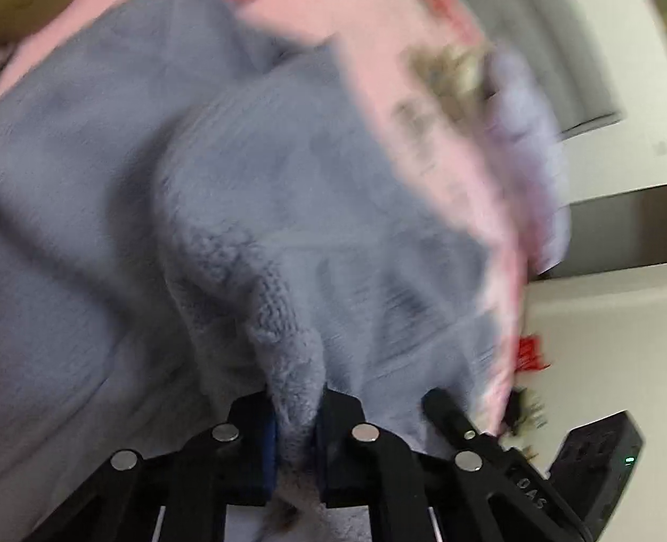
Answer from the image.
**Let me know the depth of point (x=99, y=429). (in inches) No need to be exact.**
~4 in.

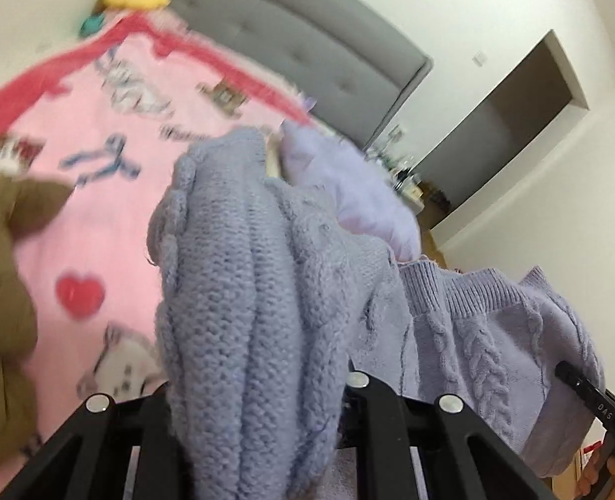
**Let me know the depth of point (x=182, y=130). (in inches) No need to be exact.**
~28 in.

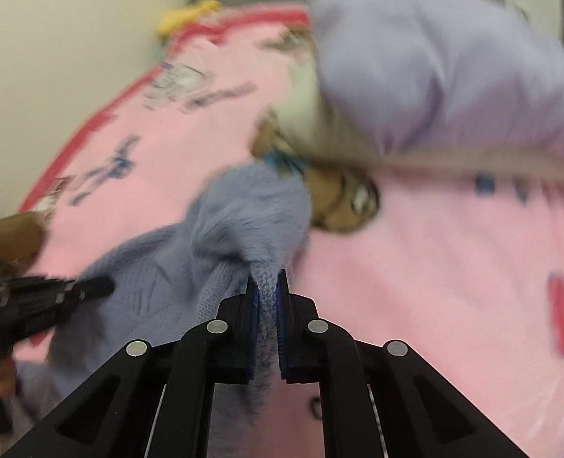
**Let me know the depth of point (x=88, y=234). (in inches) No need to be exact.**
~12 in.

